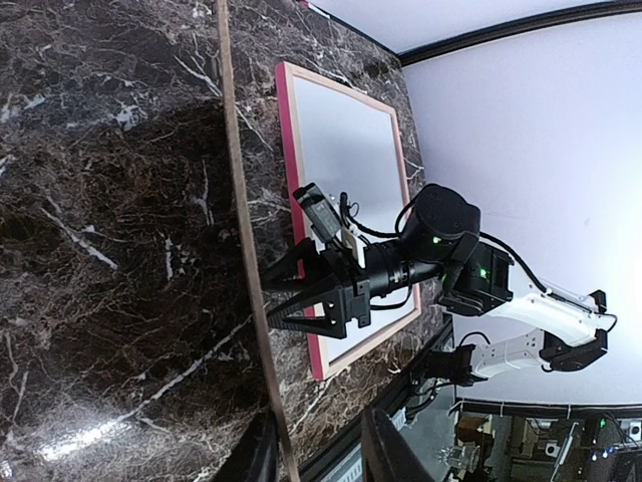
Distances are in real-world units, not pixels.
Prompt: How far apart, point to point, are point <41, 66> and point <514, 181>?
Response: 91.2 cm

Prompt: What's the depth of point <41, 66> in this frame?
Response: 20.9 cm

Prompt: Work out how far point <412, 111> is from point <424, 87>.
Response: 7.8 cm

